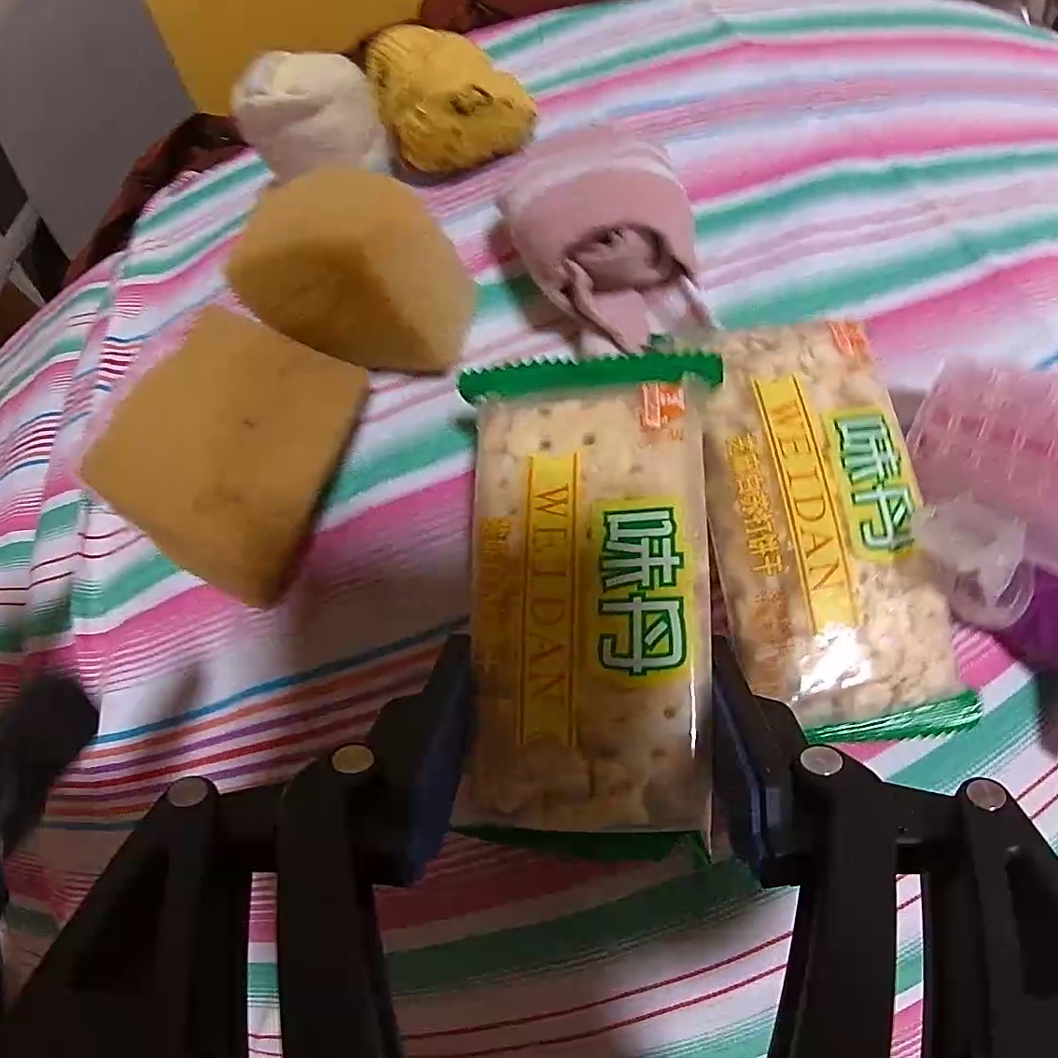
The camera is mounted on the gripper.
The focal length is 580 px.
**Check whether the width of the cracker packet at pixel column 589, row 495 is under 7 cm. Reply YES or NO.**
YES

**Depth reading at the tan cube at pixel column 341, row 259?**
It's 11.4 cm away.

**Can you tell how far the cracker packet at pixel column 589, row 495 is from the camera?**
Around 11.1 cm.

